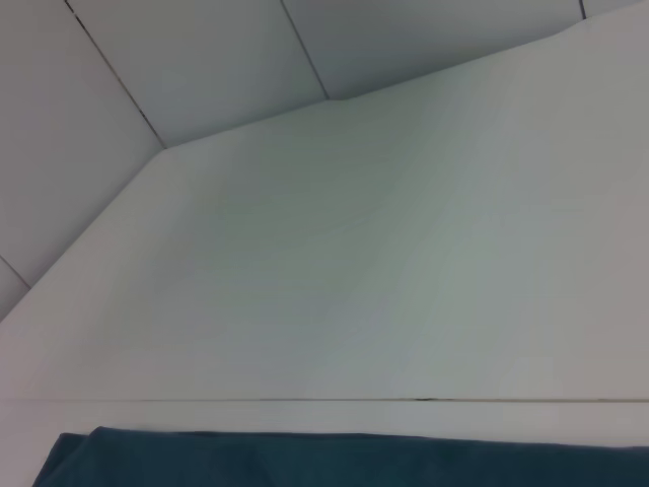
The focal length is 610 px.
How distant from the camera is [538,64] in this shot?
29.53 inches

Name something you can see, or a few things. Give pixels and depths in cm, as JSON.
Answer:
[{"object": "blue shirt", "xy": [334, 462], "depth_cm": 42.1}, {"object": "table", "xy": [405, 285], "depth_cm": 53.7}]

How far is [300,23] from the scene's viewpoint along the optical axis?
0.908m

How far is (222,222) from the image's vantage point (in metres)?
0.817

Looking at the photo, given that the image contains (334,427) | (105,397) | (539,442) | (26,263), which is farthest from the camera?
(26,263)

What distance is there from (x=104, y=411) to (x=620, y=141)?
54.4 cm

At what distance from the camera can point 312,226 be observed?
694 millimetres

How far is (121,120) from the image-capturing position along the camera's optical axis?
113.3 cm

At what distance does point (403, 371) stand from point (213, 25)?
711mm

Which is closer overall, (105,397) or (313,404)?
(313,404)

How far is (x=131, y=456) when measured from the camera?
0.524 metres

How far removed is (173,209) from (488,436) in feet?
2.196

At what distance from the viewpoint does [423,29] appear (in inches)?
33.36

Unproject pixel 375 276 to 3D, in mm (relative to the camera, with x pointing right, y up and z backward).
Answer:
(42, -28, -568)

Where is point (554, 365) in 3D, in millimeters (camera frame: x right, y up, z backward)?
(146, -78, -403)

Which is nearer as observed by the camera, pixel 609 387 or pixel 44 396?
pixel 609 387

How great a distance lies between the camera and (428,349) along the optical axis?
1.524ft

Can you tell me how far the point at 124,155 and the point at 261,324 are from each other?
0.675 metres
